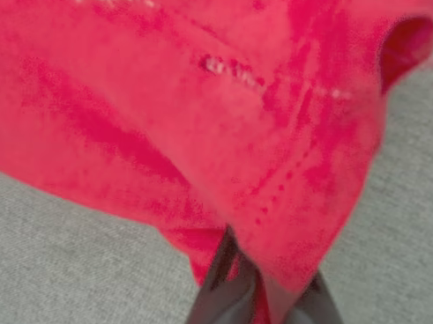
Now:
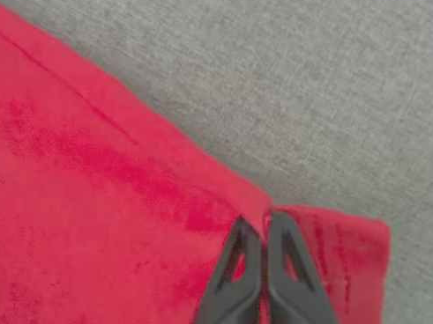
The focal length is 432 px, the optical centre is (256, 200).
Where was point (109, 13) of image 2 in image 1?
out of view
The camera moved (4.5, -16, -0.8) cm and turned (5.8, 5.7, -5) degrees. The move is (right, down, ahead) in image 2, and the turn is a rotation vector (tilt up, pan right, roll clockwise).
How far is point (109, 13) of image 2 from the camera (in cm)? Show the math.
In image 1: out of view, so can't triangulate
Estimated depth ≈ 16.5 cm
